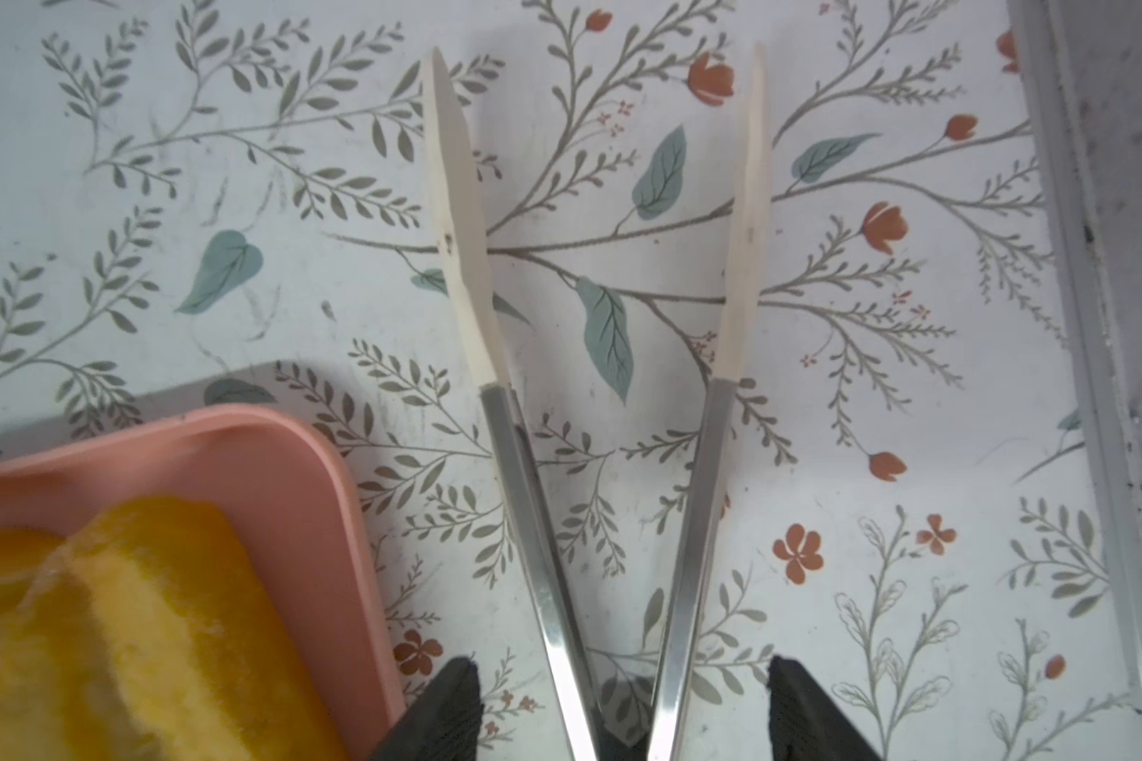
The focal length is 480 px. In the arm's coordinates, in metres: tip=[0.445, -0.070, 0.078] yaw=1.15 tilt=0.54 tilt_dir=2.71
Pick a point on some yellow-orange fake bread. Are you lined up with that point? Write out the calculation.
Yellow-orange fake bread: at (158, 736)
Where the gripper would land: (620, 594)
Offset right in the picture ≈ -0.107 m
Offset up in the picture ≈ -0.017 m
Picture right, in the arm's axes = (cos(yaw), sin(yaw)) = (cos(1.15), sin(1.15)) = (0.408, 0.913)
Picture up, in the arm's axes = (-sin(yaw), cos(yaw)) = (-0.913, 0.408)
Move = offset right × picture right + offset up × picture up = -0.107 × (0.408, 0.913) + (-0.017) × (-0.913, 0.408) = (-0.028, -0.105) m
New position = tip + move = (0.445, -0.070) + (-0.028, -0.105) = (0.417, -0.175) m
Length of the move = √((-0.028)² + (-0.105)²) = 0.109 m
Lined up (within 0.02 m)? 0.109 ≥ 0.02, so no
